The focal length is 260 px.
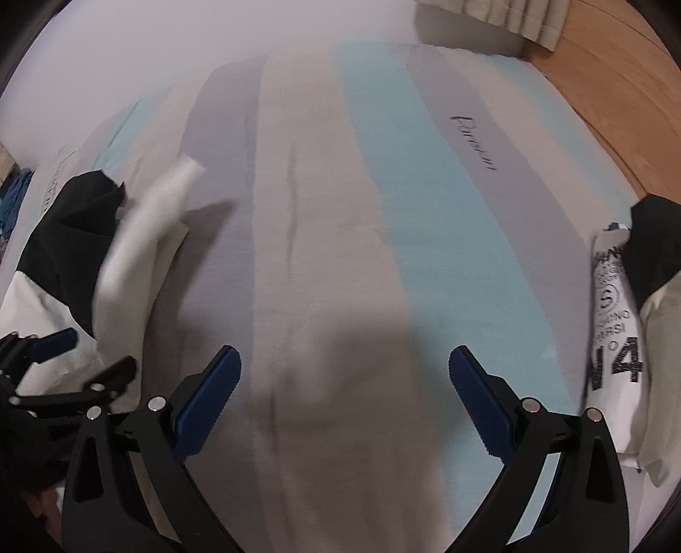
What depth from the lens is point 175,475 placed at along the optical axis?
0.036 m

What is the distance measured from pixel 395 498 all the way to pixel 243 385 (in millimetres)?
152

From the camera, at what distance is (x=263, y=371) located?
192 mm

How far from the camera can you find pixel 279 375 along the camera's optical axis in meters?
0.190

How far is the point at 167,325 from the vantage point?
0.205 m

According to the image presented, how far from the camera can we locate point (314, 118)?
0.320 m

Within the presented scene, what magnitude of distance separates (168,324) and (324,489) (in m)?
0.198

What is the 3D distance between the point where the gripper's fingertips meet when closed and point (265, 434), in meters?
0.112

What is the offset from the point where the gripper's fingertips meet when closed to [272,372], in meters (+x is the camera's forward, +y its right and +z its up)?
(0.062, -0.058, -0.036)

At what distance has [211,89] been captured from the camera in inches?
15.15

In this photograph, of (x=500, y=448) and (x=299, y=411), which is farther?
(x=299, y=411)

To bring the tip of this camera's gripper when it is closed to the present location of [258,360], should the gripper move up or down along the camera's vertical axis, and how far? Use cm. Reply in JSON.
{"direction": "down", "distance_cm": 2.8}

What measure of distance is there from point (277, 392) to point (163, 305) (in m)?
0.141

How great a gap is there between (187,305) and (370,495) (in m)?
0.226

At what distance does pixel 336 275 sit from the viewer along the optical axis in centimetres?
22.5

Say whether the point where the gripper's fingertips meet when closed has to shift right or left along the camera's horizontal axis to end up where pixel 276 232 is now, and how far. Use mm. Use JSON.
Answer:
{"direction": "left", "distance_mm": 66}

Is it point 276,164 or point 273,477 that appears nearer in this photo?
point 273,477

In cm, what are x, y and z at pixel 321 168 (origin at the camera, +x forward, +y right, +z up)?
(27.6, -2.6, 12.4)

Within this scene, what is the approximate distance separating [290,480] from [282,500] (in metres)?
0.021

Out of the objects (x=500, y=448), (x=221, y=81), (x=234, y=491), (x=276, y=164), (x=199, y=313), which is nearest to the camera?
(x=500, y=448)

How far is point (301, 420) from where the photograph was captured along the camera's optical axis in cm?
17.6

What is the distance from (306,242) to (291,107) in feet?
0.825

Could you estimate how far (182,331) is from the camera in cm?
20.3

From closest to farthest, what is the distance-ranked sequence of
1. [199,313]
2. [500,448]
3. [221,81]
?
[500,448]
[199,313]
[221,81]

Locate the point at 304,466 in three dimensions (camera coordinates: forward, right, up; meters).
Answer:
(0.162, -0.030, -0.141)

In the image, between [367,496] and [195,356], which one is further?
[195,356]

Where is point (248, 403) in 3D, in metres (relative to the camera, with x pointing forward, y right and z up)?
(0.181, -0.076, -0.097)
